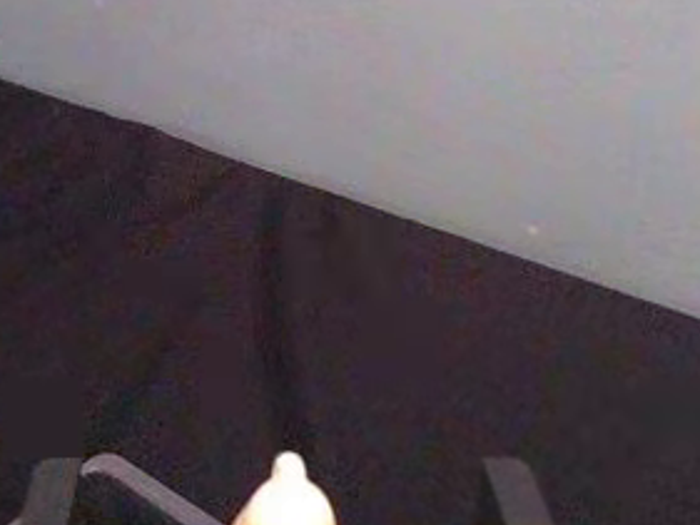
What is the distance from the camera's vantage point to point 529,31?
0.420 m

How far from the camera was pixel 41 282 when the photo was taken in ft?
1.548

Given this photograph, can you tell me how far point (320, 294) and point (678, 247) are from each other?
0.156 metres

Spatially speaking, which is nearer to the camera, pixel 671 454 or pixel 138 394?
pixel 671 454

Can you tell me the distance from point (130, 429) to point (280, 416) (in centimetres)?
5.9

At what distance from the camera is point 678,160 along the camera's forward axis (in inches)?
16.23

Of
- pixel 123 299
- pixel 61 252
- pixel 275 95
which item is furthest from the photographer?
pixel 275 95

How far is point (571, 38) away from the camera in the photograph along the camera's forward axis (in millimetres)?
411

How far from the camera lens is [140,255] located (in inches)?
19.23

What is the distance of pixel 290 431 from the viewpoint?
0.386 metres

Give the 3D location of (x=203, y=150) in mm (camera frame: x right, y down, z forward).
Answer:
(-87, -66, 571)

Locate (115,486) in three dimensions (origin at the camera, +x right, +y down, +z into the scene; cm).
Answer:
(-4.9, 4.7, 20.6)

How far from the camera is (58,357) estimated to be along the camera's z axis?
1.396 ft

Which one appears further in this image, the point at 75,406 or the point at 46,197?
the point at 46,197

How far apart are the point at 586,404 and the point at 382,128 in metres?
0.174

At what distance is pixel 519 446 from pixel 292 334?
0.359 ft

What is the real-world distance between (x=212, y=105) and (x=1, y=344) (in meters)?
0.198

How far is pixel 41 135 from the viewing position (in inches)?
23.44

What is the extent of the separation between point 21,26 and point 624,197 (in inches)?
16.32

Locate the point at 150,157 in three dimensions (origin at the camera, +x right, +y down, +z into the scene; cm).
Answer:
(-11.7, -6.1, 56.4)

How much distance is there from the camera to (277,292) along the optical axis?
45.9 cm

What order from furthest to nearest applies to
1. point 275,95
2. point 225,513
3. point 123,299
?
1. point 275,95
2. point 123,299
3. point 225,513

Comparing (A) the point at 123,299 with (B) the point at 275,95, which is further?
(B) the point at 275,95
